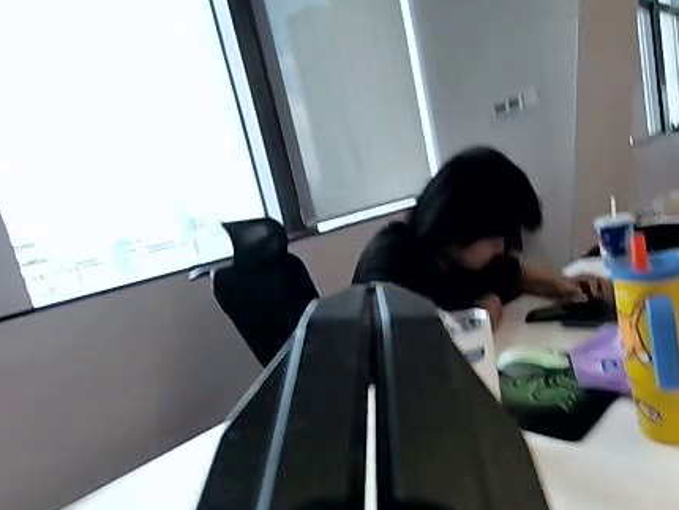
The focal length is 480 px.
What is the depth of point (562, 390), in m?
0.73
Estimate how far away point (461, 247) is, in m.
1.04
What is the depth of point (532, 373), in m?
0.80
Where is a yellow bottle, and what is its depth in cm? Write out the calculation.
Position in the image: (654, 292)
Edge pixels: (650, 256), (677, 442)
Apparent size = √((677 − 650)² + (442 − 256)²) = 188 px
Physical size ≈ 21.6 cm
Depth = focal length × physical size ÷ apparent size = 480 × 21.6 ÷ 188 = 55.1 cm
